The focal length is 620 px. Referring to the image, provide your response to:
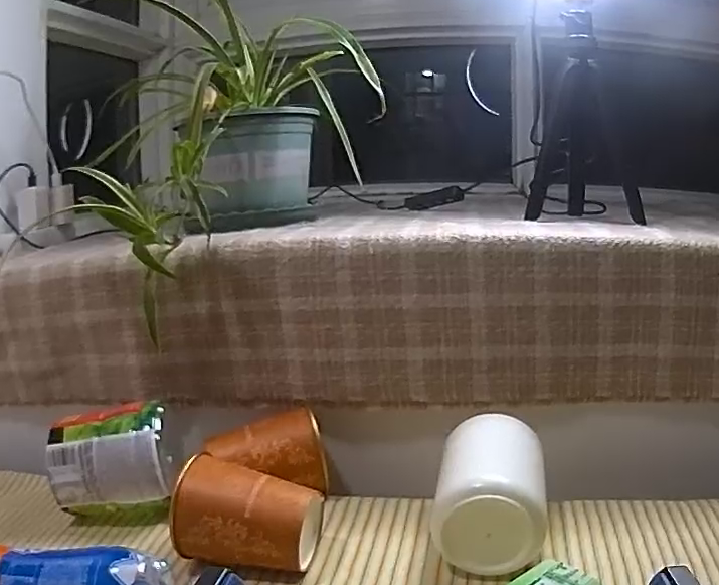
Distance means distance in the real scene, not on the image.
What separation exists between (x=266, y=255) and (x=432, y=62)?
846 mm

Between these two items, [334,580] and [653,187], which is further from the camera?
[653,187]

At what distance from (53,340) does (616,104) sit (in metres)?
1.059

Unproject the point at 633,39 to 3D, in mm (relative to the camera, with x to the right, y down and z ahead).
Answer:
(508, -520, 1064)

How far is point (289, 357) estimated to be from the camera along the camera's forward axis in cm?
47.8

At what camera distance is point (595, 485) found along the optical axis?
44.7cm

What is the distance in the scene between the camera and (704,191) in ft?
3.655

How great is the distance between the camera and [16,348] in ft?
1.716

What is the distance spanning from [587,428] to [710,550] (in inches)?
5.49

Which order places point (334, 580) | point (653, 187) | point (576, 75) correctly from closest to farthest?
point (334, 580) → point (576, 75) → point (653, 187)

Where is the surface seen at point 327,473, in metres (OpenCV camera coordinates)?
(-0.025, 0.131, 0.439)

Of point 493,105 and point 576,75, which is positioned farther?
point 493,105

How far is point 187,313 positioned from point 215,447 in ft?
0.370

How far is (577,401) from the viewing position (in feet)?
1.463

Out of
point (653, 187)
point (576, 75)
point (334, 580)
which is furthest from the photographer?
point (653, 187)

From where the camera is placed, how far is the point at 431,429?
0.467 m

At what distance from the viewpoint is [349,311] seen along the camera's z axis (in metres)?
0.460

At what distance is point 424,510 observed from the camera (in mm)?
422

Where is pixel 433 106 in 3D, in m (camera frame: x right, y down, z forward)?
(0.137, -0.372, 1.186)

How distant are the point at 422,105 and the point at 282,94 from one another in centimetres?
65.3

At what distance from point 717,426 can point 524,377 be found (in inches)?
6.61

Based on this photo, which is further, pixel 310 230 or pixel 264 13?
pixel 264 13

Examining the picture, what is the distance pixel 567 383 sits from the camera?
0.443m
